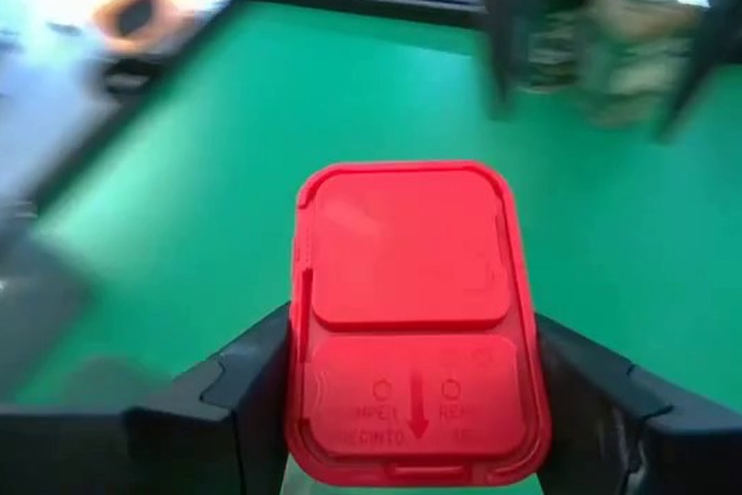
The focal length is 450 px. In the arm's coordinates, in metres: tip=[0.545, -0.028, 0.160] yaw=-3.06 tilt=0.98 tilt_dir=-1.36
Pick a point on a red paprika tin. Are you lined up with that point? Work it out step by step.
Red paprika tin: at (414, 320)
Going straight down, the gripper lands at: (396, 327)
Error right in the image ≈ 0.006 m
Error up in the image ≈ -0.012 m
Image right, in the arm's axes = (cos(yaw), sin(yaw)) = (cos(-3.06), sin(-3.06)) = (-0.997, -0.082)
Image up, in the arm's axes = (-sin(yaw), cos(yaw)) = (0.082, -0.997)
Move = error right · image right + error up · image up = 0.006 · (-0.997, -0.082) + (-0.012) · (0.082, -0.997) = (-0.007, 0.011) m
Target = tip + move = (0.545, -0.028) + (-0.007, 0.011) = (0.538, -0.017) m
Length of the move = √((-0.007)² + 0.011²) = 0.013 m
Lined up (within 0.02 m)? 0.013 < 0.02, so yes
